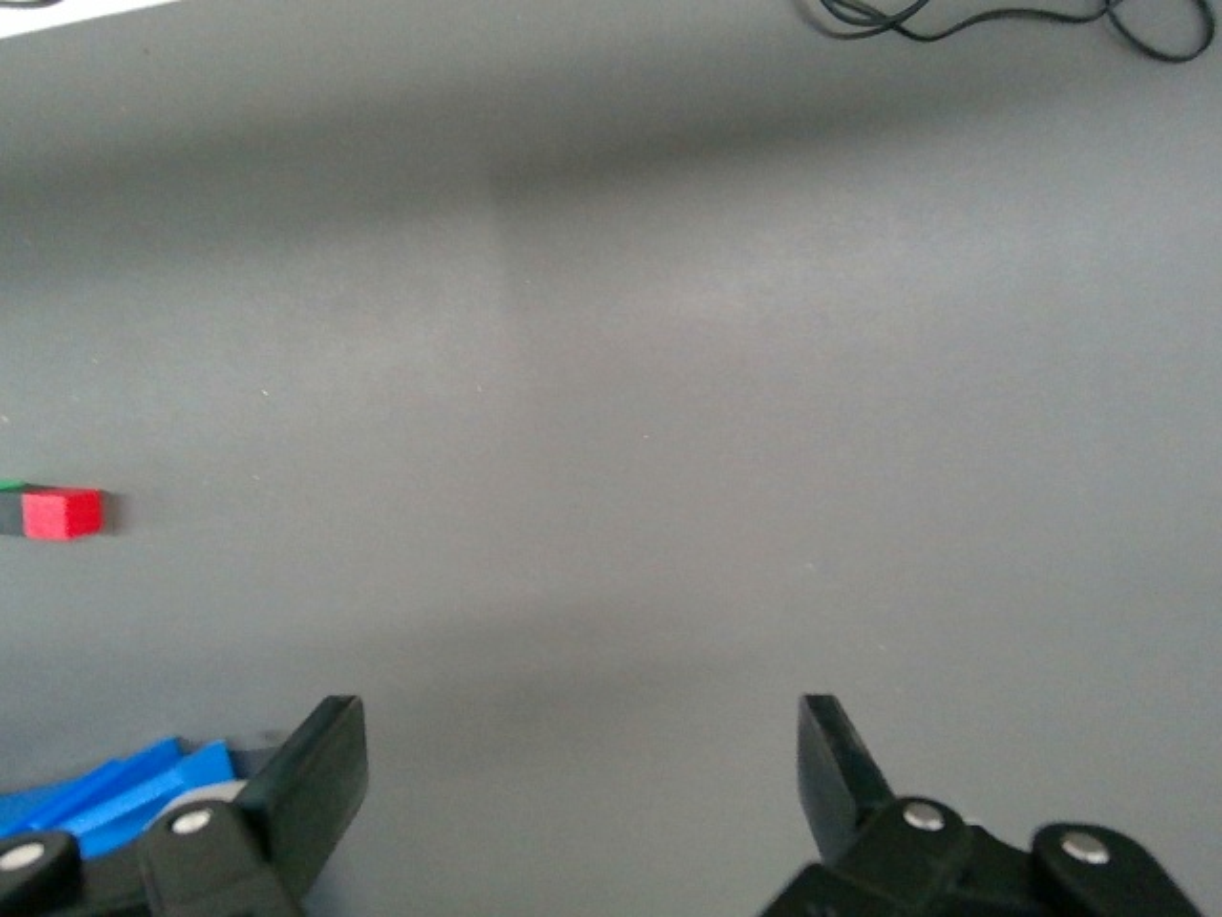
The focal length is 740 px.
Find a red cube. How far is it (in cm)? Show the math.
Pixel: (62, 514)
Edges: (62, 490), (62, 539)
Apparent size = 539 - 490 = 49 px
Real size ≈ 4.1 cm
Depth = focal length * real size / apparent size = 740 * 4.1 / 49 = 61.9 cm
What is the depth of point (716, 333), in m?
0.570
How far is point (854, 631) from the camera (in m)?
0.584
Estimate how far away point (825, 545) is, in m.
0.579
